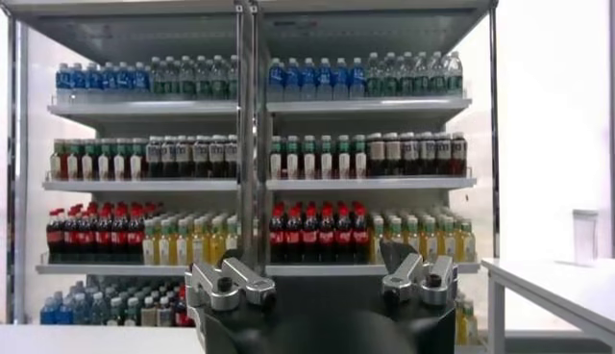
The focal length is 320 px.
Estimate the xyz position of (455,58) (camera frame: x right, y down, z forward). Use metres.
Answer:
(0.616, -0.525, 1.357)

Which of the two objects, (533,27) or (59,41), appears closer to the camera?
(59,41)

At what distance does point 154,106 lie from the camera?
4.508ft

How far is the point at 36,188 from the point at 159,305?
135.8 cm

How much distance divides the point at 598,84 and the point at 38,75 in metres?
3.38

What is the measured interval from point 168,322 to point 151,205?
53.5 centimetres

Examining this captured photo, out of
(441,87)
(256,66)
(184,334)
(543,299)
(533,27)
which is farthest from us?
(533,27)

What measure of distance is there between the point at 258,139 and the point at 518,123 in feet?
4.98

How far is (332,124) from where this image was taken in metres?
1.63

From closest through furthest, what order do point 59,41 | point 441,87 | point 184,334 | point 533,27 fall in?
point 184,334 → point 441,87 → point 59,41 → point 533,27

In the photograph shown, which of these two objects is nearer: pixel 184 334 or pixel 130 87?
pixel 184 334

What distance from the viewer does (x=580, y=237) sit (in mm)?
1062

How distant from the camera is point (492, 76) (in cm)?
122.4

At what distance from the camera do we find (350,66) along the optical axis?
56.23 inches

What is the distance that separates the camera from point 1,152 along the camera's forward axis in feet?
6.49

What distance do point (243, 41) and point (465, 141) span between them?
99.2 cm

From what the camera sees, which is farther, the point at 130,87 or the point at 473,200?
the point at 473,200

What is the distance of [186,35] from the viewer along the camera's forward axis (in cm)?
147.6

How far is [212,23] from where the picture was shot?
137.3 centimetres

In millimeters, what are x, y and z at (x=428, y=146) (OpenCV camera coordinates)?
(495, -145, 1348)

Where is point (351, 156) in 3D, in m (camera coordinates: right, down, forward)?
(0.173, -0.106, 1.377)

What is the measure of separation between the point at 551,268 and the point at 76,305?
1821 mm

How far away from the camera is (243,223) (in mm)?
1253
